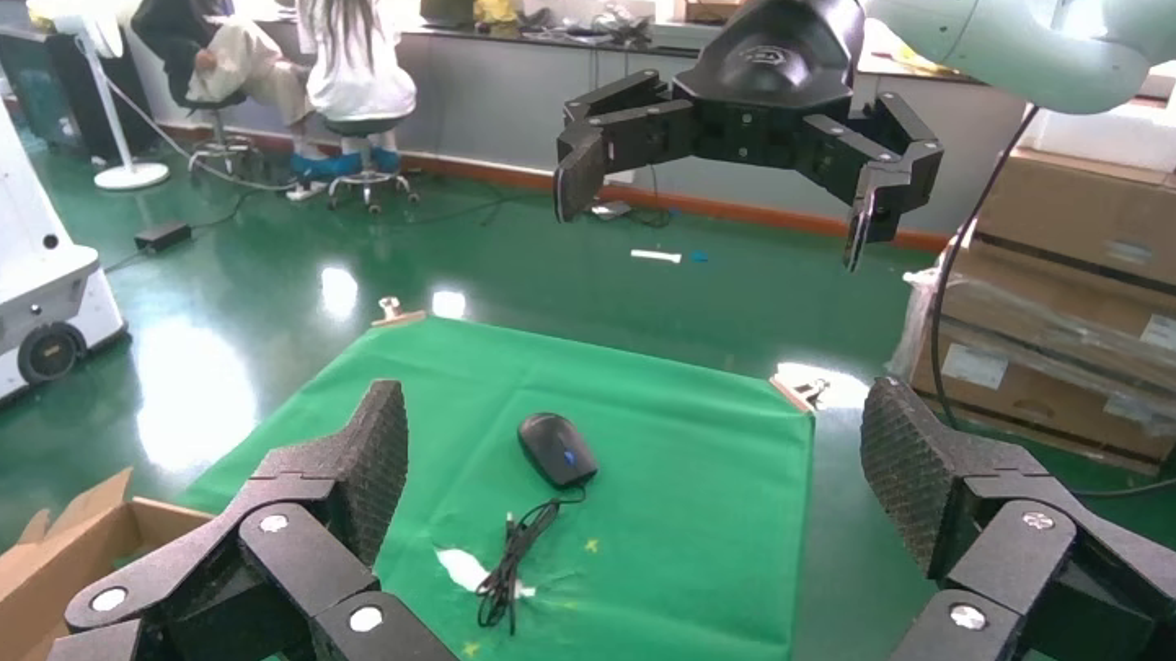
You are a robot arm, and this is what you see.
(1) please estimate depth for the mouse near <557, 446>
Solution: 0.748m
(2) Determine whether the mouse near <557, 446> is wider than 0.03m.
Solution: yes
